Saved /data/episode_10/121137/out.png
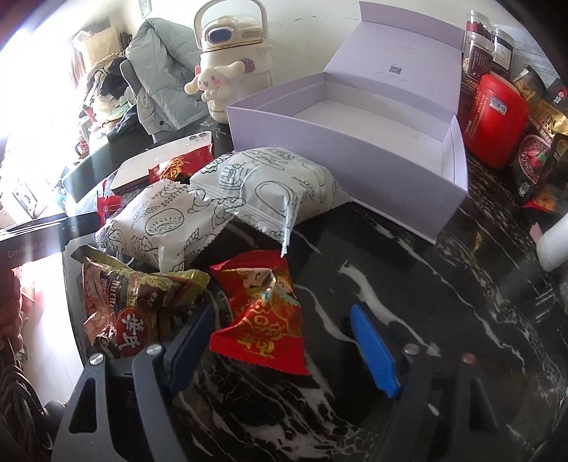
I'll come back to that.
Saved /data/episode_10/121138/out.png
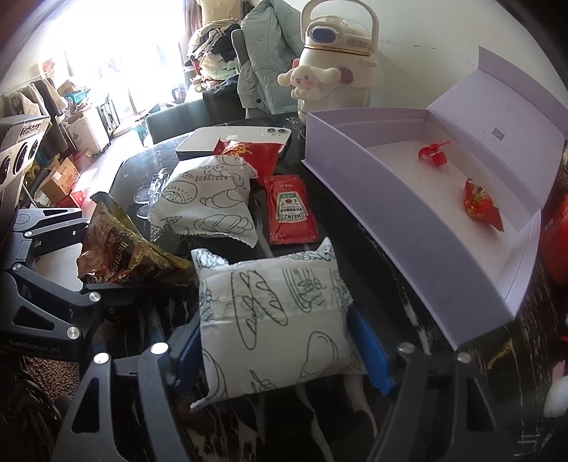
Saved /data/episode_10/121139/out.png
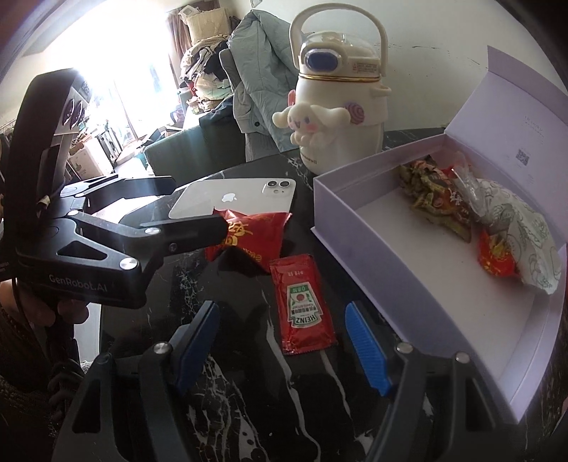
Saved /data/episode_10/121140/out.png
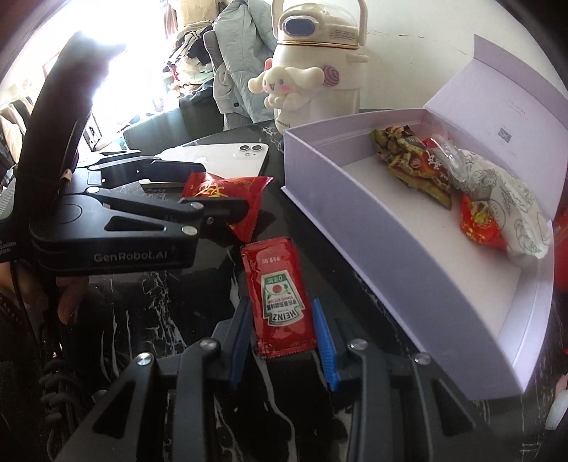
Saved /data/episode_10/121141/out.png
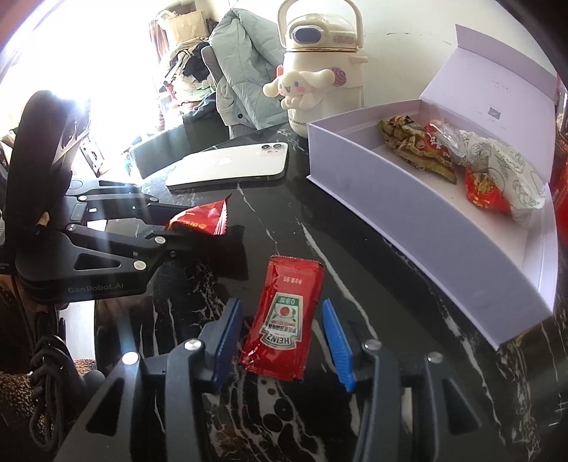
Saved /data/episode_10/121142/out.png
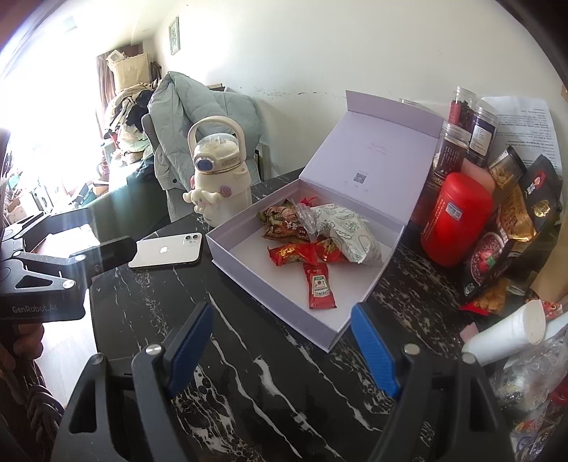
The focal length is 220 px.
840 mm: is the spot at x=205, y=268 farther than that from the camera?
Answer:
no
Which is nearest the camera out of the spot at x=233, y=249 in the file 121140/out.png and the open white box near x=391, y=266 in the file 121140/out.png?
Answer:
open white box near x=391, y=266 in the file 121140/out.png
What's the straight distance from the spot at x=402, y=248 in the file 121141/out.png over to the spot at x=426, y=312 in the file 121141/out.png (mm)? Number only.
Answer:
50
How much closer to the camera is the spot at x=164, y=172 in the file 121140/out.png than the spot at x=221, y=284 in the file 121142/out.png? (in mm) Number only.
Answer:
158
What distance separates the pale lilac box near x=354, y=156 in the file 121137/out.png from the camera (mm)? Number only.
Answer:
147
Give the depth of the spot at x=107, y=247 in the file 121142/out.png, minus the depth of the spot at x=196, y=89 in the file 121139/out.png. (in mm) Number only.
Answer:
-1448
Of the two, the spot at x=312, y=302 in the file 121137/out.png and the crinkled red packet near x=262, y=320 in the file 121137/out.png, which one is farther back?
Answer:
spot at x=312, y=302 in the file 121137/out.png
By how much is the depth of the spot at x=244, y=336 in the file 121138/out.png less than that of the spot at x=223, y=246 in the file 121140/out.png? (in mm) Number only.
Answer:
82
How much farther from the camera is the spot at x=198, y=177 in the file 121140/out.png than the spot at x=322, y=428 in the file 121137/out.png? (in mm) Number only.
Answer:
81
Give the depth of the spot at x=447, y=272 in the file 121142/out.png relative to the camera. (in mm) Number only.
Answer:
319
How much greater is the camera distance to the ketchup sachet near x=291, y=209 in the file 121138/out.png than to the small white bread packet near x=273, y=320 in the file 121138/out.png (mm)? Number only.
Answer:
90
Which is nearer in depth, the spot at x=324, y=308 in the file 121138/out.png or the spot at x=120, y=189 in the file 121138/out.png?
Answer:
spot at x=324, y=308 in the file 121138/out.png
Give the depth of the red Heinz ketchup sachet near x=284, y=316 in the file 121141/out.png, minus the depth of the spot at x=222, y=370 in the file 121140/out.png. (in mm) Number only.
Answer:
56
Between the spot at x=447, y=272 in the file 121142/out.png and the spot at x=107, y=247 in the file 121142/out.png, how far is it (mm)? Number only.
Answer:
474
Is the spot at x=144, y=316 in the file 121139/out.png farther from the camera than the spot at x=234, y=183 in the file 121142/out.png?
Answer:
no
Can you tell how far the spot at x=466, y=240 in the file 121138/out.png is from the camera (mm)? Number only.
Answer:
157
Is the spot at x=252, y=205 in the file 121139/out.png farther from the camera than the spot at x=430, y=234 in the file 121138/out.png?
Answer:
yes
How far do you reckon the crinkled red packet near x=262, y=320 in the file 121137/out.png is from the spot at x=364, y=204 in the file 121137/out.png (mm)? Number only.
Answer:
130
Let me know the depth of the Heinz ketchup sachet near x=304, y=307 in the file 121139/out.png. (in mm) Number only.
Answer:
151
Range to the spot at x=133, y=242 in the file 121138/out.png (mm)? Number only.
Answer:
114
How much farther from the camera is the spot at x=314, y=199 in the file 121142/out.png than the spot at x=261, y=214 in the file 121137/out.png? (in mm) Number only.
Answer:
306
